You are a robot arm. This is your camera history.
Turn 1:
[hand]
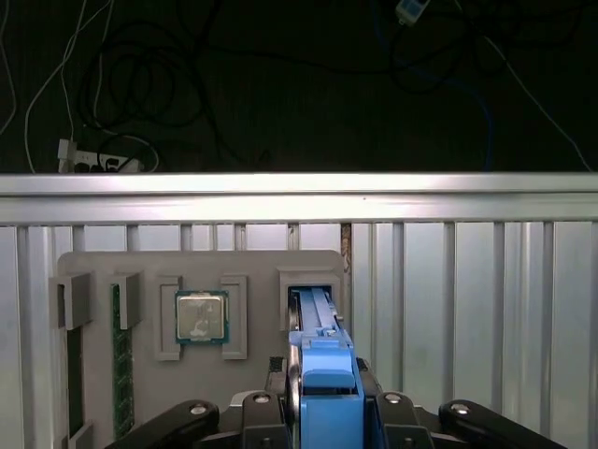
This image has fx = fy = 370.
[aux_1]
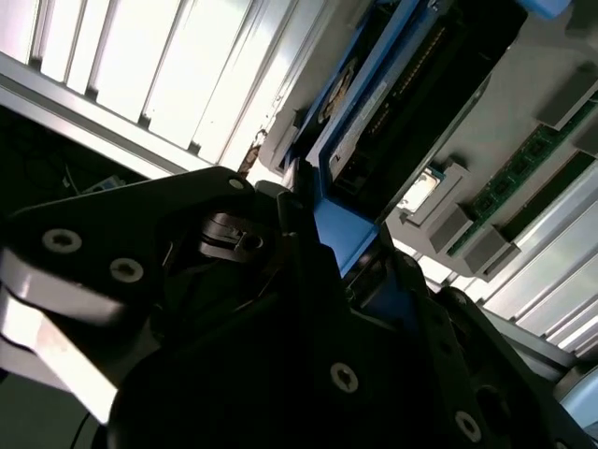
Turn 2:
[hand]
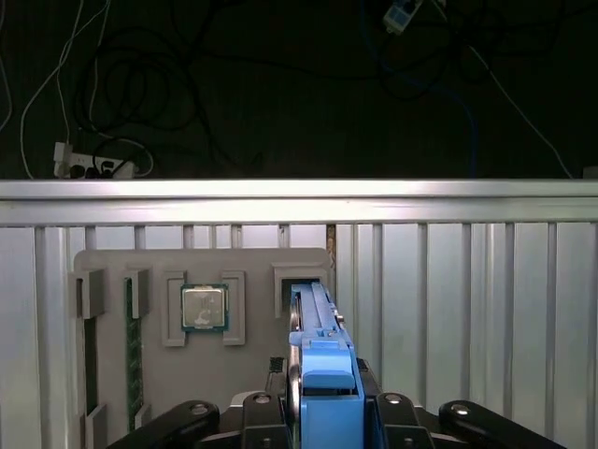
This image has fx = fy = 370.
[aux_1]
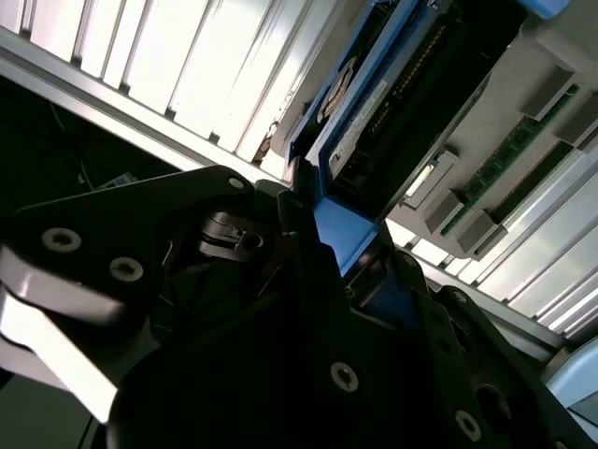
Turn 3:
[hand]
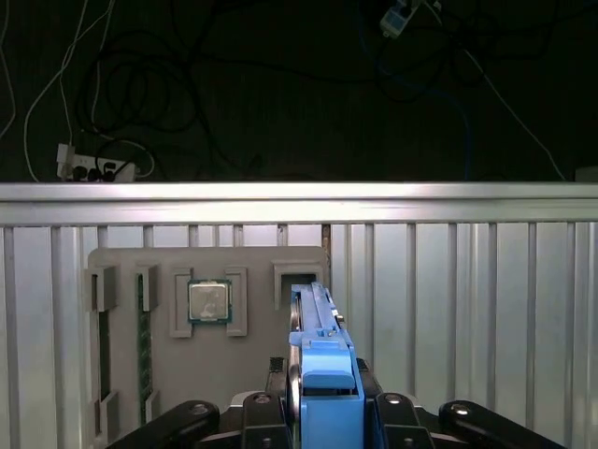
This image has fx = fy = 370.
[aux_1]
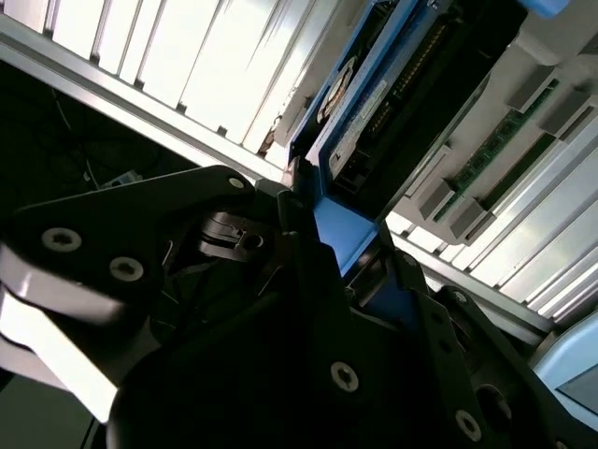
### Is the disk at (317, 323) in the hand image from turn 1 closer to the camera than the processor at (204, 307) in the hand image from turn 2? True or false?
true

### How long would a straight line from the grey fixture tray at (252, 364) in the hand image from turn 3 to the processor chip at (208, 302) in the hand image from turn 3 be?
about 6.9 cm

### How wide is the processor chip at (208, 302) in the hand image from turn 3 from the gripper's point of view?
about 3.5 cm

